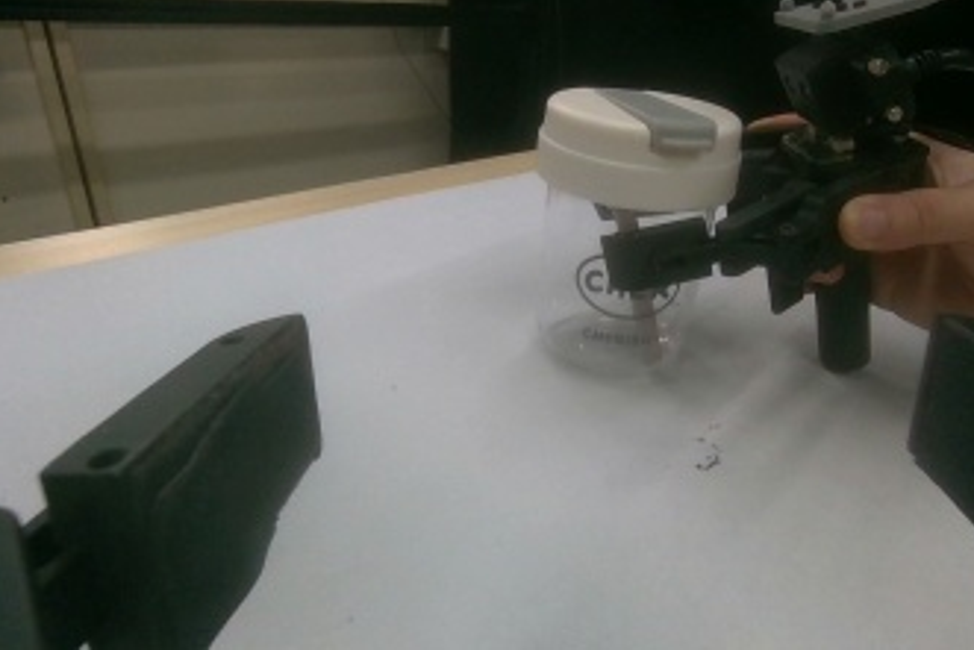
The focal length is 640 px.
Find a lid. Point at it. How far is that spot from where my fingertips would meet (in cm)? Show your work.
Where the fingertips would meet: at (604, 340), depth ≈ 11.4 cm
Lid: at (640, 148), depth ≈ 22.7 cm
Ahead = object depth - fingertip depth = 22.7 - 11.4 = 11.3 cm
Right of the fingertips ≈ 2.2 cm
Down from the fingertips ≈ -6.1 cm
Distance = √(ahead² + right² + down²) = √(11.3² + 2.2² + (-6.1)²) = 13.0 cm
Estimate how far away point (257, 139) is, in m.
1.52
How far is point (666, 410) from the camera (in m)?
0.27
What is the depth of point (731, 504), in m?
0.23
